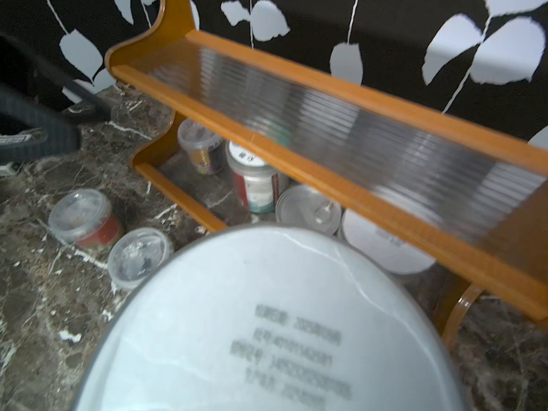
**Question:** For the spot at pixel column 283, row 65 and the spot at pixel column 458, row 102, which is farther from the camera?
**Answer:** The spot at pixel column 458, row 102

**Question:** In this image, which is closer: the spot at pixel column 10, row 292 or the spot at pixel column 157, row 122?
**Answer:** The spot at pixel column 10, row 292

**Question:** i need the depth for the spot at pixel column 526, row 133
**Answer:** 379 mm

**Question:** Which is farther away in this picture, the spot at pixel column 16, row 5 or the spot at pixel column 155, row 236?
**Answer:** The spot at pixel column 16, row 5

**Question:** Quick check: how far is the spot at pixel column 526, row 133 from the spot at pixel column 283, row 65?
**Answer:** 383 mm

